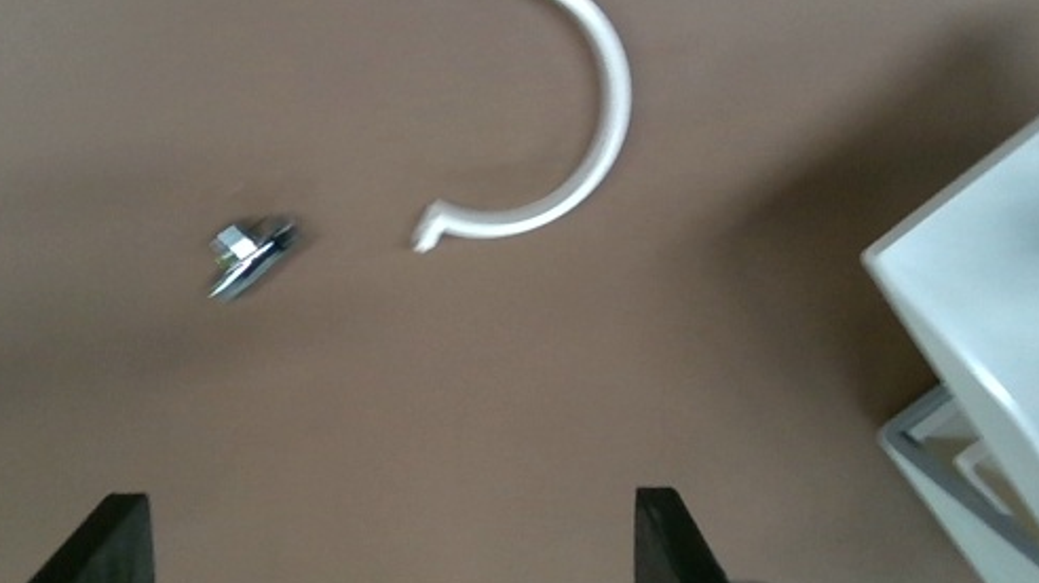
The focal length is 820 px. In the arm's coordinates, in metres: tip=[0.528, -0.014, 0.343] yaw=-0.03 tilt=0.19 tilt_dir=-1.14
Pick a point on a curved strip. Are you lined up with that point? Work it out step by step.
Curved strip: pixel (615, 108)
Where the gripper would land: (384, 158)
Error right in the image ≈ 0.139 m
Error up in the image ≈ 0.028 m
Image right, in the arm's axes = (cos(yaw), sin(yaw)) = (cos(-0.03), sin(-0.03)) = (1.000, -0.030)
Image up, in the arm's axes = (-sin(yaw), cos(yaw)) = (0.030, 1.000)
Move = error right × image right + error up × image up = 0.139 × (1.000, -0.030) + 0.028 × (0.030, 1.000) = (0.140, 0.024) m
Target = tip + move = (0.528, -0.014) + (0.140, 0.024) = (0.668, 0.010) m
Length of the move = √(0.140² + 0.024²) = 0.142 m
Lined up (within 0.02 m)? 0.142 ≥ 0.02, so no
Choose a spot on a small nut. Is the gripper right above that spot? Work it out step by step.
Small nut: pixel (254, 254)
Where the gripper would land: (384, 158)
Error right in the image ≈ -0.079 m
Error up in the image ≈ -0.052 m
Image right, in the arm's axes = (cos(yaw), sin(yaw)) = (cos(-0.03), sin(-0.03)) = (1.000, -0.030)
Image up, in the arm's axes = (-sin(yaw), cos(yaw)) = (0.030, 1.000)
Move = error right × image right + error up × image up = -0.079 × (1.000, -0.030) + (-0.052) × (0.030, 1.000) = (-0.081, -0.050) m
Target = tip + move = (0.528, -0.014) + (-0.081, -0.050) = (0.447, -0.064) m
Length of the move = √((-0.081)² + (-0.050)²) = 0.095 m
Lined up (within 0.02 m)? 0.095 ≥ 0.02, so no
